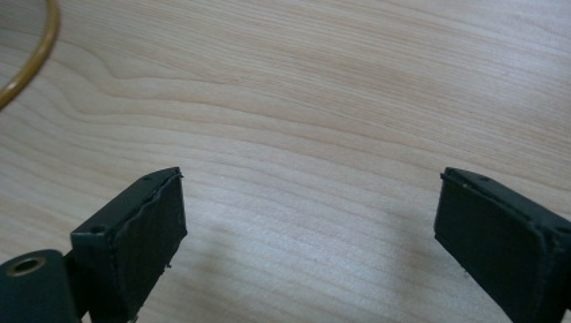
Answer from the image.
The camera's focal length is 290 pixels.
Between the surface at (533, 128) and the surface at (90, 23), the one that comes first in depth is the surface at (533, 128).
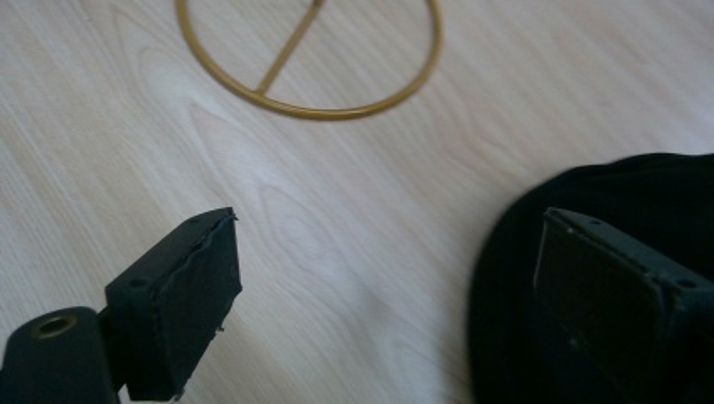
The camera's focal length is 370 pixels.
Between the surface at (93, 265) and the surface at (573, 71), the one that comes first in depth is the surface at (93, 265).
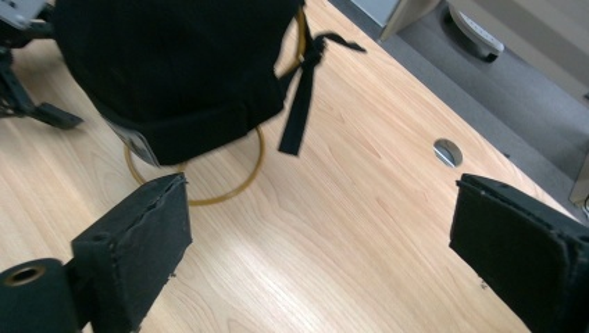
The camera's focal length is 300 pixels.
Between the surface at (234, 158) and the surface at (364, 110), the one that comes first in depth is the surface at (234, 158).
